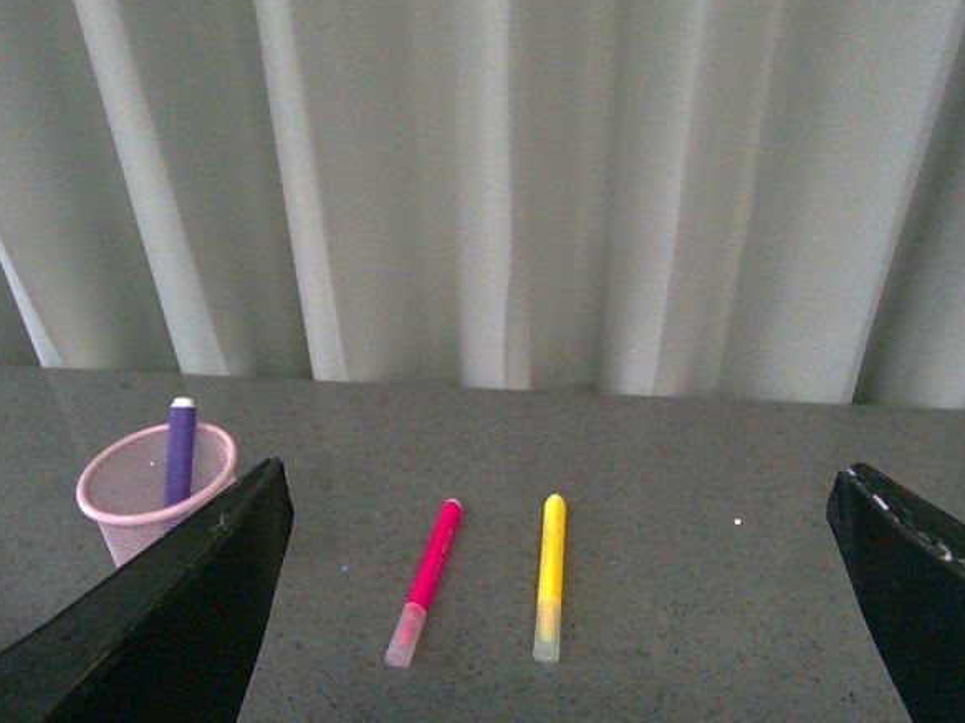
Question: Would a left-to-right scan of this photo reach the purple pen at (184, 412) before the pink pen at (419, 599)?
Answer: yes

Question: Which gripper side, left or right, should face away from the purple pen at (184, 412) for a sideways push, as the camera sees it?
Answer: right

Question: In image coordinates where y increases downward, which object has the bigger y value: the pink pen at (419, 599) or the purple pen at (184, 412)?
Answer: the pink pen

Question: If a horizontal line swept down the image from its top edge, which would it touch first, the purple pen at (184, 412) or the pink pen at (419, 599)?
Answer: the purple pen

